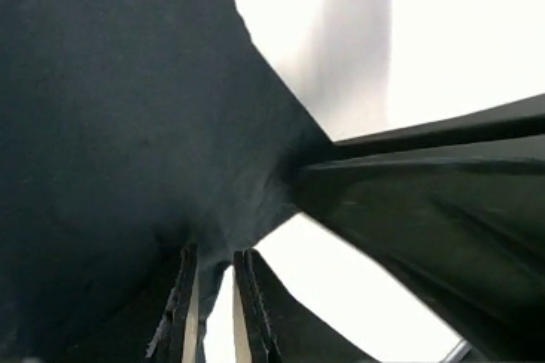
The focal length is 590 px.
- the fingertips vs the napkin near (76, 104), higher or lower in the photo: lower
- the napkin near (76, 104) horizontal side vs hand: left
